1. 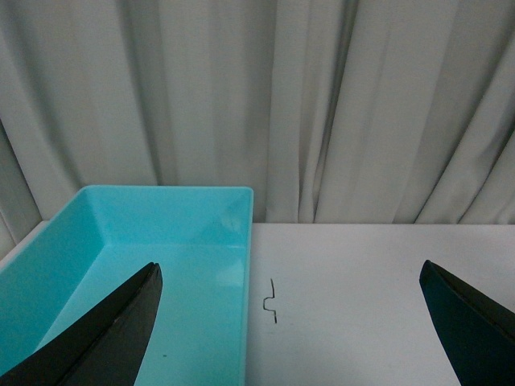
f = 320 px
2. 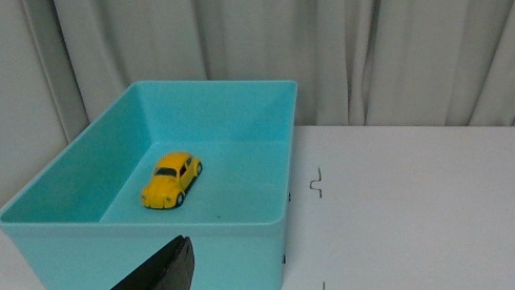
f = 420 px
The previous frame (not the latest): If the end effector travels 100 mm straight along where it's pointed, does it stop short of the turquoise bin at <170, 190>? yes
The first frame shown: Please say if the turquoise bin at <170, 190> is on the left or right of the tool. left
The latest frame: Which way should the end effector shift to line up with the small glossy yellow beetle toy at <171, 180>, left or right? Left!
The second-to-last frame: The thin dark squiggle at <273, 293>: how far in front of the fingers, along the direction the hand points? About 230 mm.
